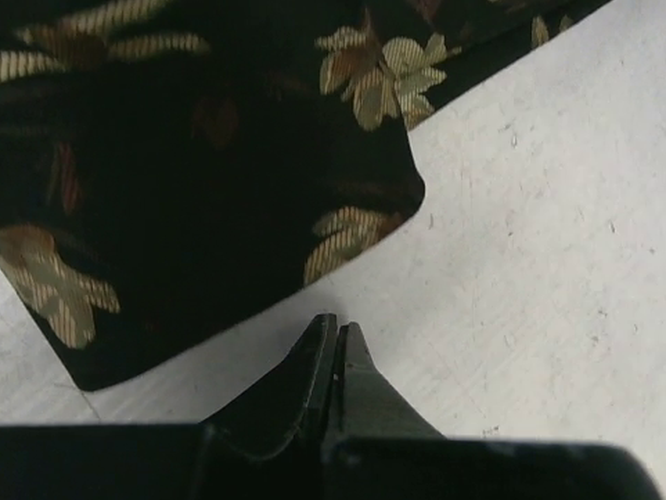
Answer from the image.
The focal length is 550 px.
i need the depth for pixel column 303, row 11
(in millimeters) About 127 millimeters.
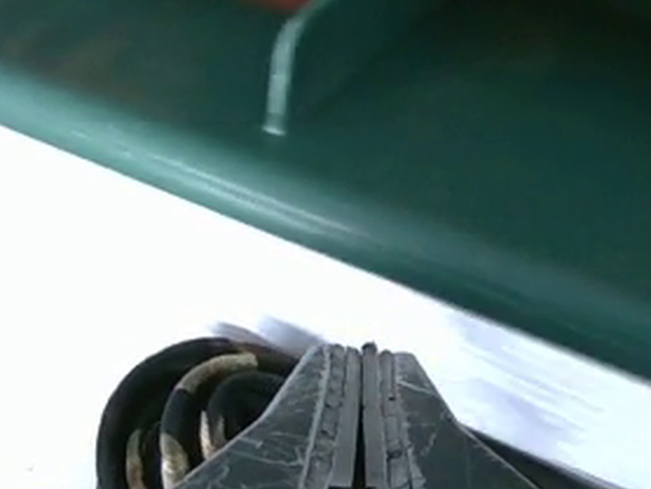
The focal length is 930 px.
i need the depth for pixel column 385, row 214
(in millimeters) About 70 millimeters.
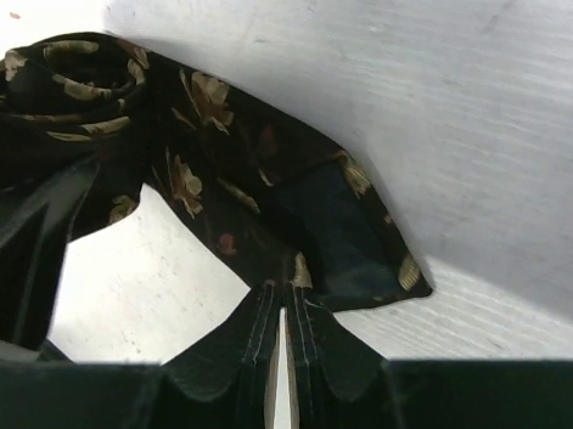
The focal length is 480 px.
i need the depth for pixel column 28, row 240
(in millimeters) About 151 millimeters.
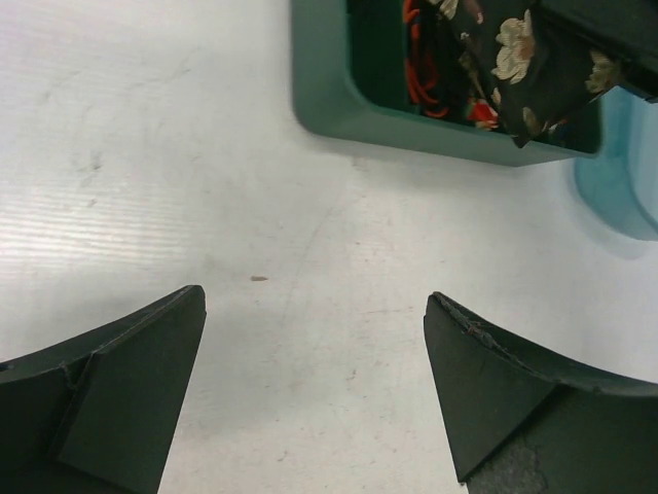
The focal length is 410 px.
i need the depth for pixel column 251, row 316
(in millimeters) About 285 millimeters.
